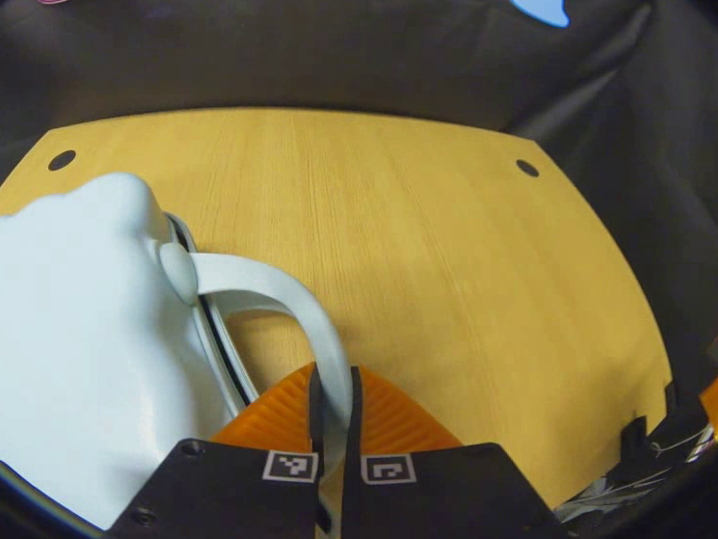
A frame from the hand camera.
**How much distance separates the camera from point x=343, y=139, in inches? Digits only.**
17.0

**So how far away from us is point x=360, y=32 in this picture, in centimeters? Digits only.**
31.9

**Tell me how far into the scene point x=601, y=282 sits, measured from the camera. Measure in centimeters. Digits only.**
38.7

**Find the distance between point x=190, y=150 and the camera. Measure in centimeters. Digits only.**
35.7

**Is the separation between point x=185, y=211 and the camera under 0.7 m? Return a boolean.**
True

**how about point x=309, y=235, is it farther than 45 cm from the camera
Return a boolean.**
False

